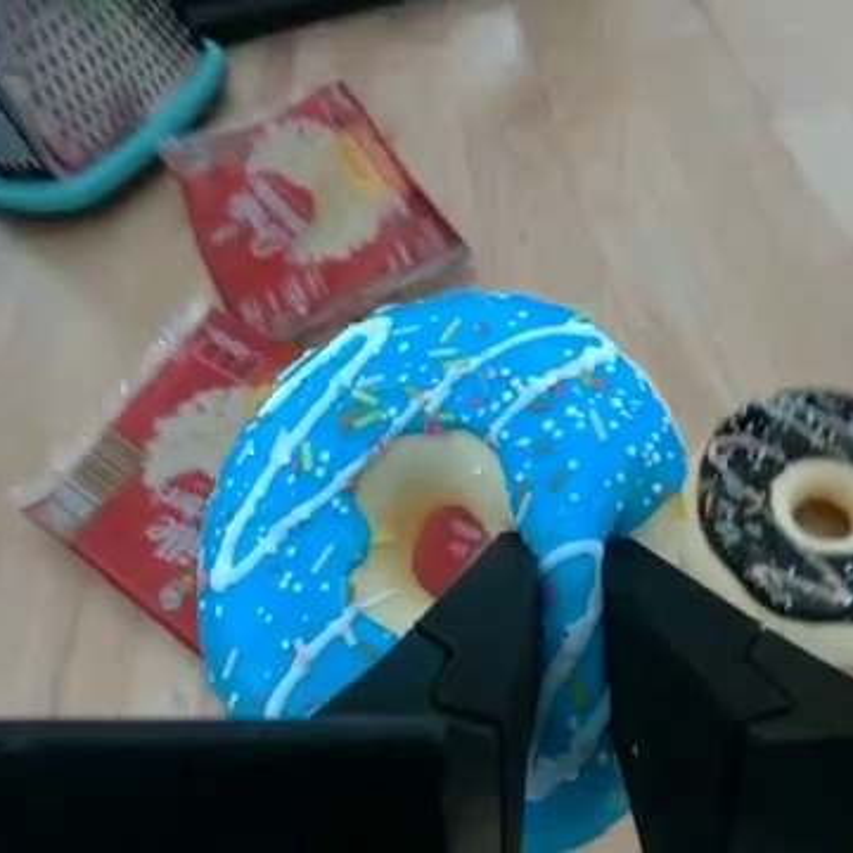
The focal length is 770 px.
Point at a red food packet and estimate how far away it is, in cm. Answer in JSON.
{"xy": [325, 238], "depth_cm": 33.8}
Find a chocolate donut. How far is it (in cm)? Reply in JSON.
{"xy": [842, 520], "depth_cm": 22.1}
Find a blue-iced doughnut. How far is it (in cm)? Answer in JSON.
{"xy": [489, 366], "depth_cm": 11.4}
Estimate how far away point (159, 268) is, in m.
0.373
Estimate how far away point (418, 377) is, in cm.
11.6
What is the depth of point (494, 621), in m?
0.076
